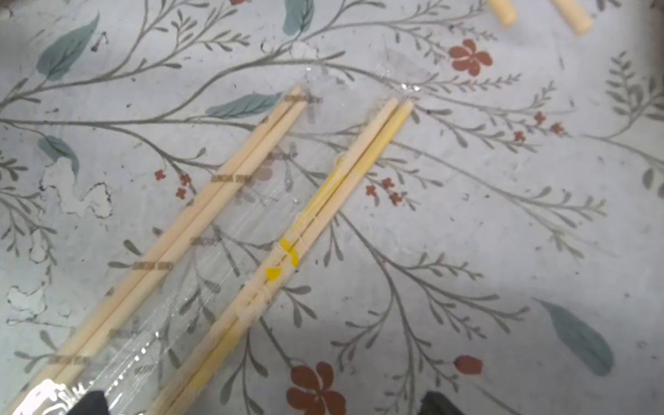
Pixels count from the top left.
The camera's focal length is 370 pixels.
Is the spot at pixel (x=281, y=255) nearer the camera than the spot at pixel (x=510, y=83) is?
yep
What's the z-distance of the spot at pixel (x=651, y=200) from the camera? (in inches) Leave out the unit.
5.7
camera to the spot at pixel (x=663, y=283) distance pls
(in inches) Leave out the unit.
5.5
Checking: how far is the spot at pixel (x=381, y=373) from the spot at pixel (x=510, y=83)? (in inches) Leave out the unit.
4.2
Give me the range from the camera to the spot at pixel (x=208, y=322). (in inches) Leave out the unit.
4.6
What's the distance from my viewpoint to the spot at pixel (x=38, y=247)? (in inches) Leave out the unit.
4.5
